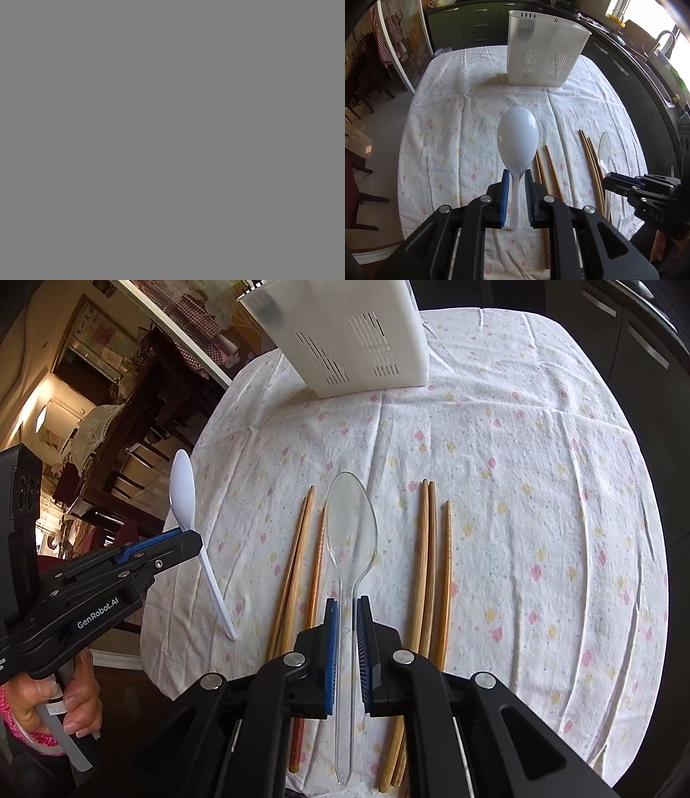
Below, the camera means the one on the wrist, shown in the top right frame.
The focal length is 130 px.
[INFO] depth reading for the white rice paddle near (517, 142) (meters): 0.13
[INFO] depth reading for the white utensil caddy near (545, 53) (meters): 0.20
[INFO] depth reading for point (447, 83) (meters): 0.26
